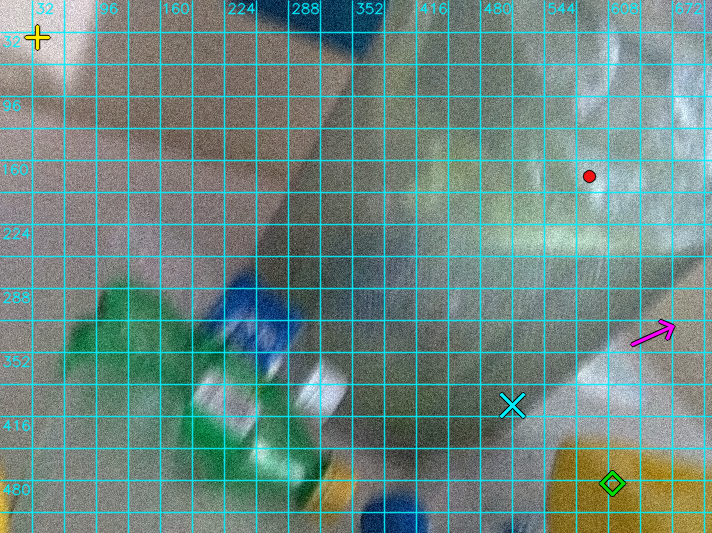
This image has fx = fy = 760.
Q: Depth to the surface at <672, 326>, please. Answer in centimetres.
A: 93.5
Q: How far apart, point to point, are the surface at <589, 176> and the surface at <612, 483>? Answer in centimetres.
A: 28.4
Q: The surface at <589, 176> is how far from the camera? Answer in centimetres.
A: 34.9
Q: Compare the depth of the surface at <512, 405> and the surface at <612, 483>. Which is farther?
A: surface at <512, 405>
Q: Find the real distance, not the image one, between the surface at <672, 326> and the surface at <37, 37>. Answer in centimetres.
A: 76.2
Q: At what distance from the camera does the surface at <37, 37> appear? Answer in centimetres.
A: 55.0
